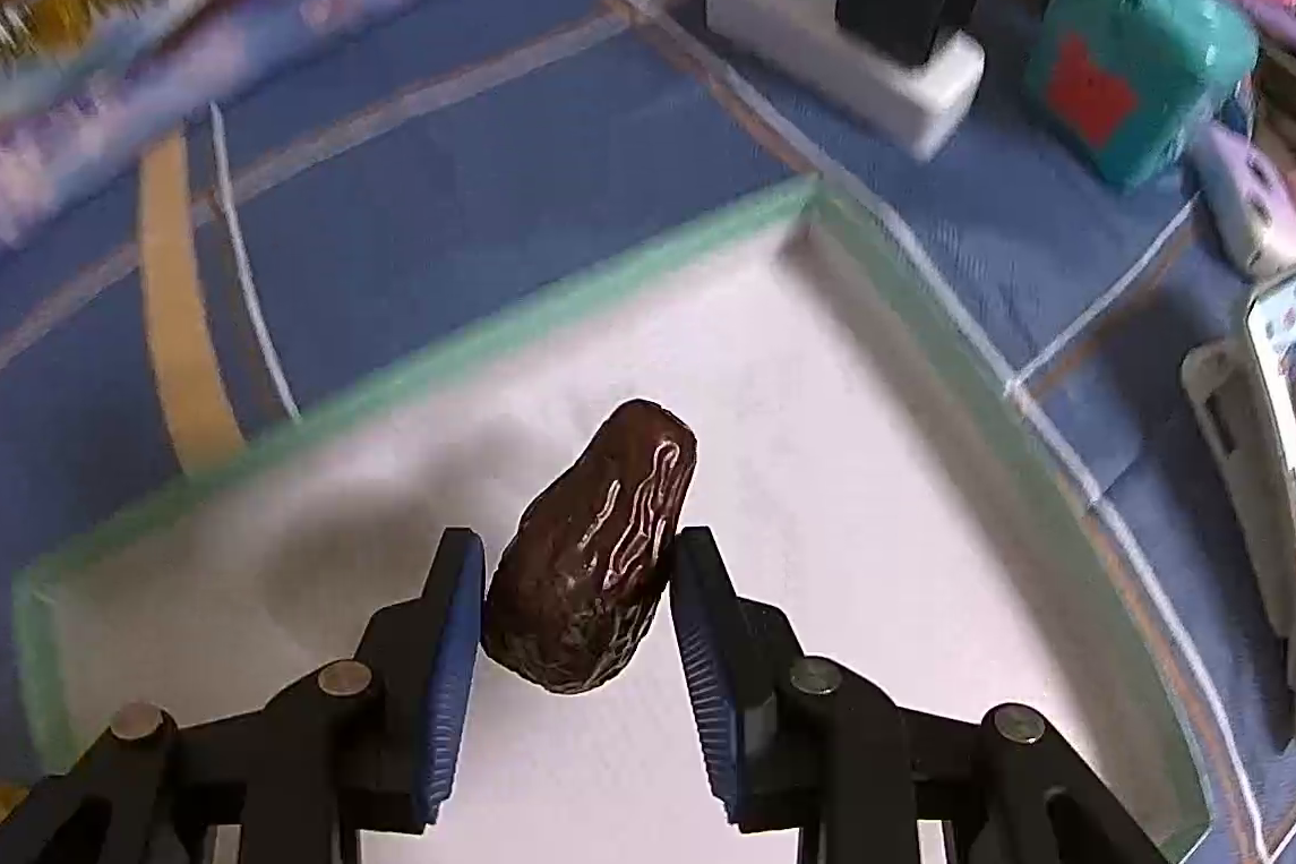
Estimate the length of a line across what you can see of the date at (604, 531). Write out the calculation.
Physical span ~ 5.7 cm
Opposite edges: (530, 681), (666, 409)
Span in pixels = sqrt((666 - 530)**2 + (681 - 409)**2) = 304 px
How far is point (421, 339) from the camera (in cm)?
21.4
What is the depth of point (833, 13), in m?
0.23
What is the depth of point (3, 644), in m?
0.19
